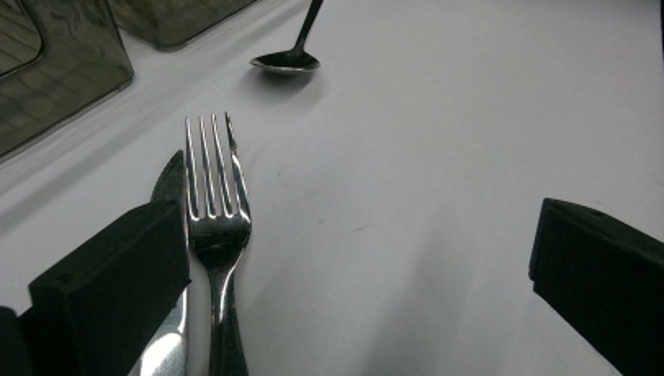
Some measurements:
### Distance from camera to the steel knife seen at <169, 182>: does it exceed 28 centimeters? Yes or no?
No

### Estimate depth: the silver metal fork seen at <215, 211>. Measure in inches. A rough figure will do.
5 inches

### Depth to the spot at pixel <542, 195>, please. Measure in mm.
165 millimeters

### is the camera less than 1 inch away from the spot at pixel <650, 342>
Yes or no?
No

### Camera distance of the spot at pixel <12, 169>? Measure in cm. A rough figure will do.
14 centimeters

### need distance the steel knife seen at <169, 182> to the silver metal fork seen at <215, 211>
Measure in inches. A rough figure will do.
1 inch

